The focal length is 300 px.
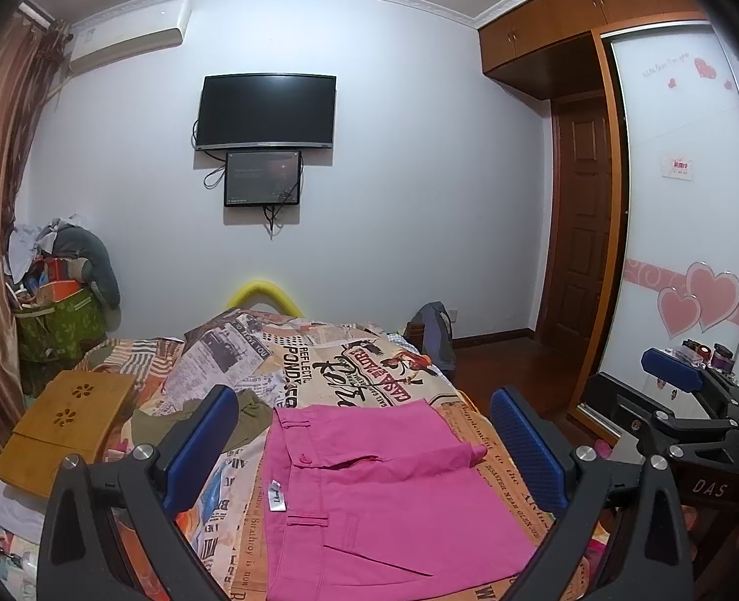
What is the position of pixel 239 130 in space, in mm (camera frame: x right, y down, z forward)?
(-662, -873, 1282)

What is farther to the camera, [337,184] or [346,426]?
[337,184]

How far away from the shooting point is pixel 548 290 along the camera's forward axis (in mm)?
2126

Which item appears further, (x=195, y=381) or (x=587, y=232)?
(x=587, y=232)

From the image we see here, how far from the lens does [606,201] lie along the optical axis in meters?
1.51

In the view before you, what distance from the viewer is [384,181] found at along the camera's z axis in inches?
65.57

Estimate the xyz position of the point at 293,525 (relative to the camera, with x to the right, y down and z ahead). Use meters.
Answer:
(-0.084, 0.251, 0.263)

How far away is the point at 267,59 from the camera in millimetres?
1241

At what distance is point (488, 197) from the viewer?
6.256 ft

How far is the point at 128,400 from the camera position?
0.61 metres

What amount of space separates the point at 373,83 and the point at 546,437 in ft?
6.32

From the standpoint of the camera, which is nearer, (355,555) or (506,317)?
(355,555)

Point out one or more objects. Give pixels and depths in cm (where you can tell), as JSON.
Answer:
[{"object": "wooden lap tray", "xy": [66, 428]}, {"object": "backpack", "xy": [435, 334], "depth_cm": 176.9}, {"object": "newspaper-print blanket", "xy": [314, 359], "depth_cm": 81.9}, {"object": "olive garment", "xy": [244, 418]}, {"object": "wardrobe", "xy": [684, 206]}]

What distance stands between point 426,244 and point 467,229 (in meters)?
0.33

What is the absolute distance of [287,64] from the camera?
1288mm

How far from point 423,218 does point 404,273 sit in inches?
14.25

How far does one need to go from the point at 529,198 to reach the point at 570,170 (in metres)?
0.43

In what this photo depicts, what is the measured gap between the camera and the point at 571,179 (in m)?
1.78
